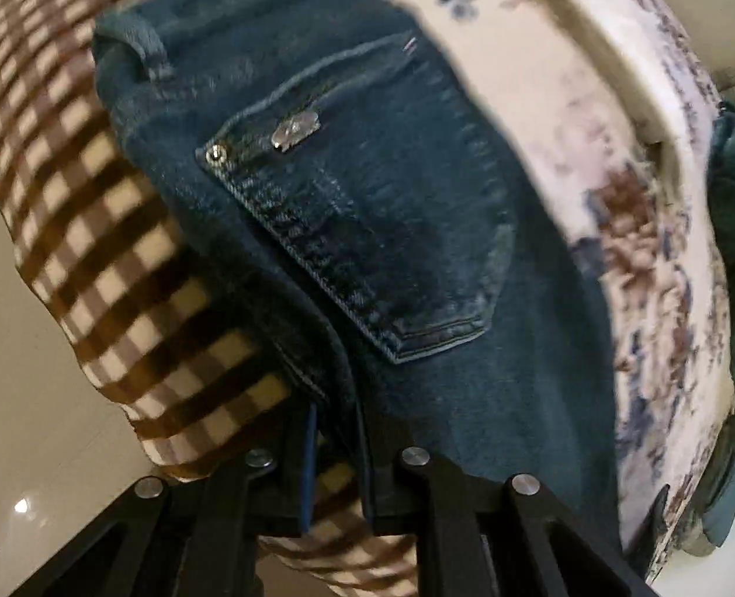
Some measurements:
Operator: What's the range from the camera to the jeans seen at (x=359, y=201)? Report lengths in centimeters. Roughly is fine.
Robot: ~14cm
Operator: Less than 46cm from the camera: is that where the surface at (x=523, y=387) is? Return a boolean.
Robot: true
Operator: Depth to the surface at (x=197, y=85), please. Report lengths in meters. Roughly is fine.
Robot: ~0.12m
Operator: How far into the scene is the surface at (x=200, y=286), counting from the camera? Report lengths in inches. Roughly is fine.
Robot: ~5in
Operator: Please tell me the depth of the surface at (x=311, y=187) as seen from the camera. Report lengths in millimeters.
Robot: ~134mm
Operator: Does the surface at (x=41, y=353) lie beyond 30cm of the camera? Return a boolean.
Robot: true
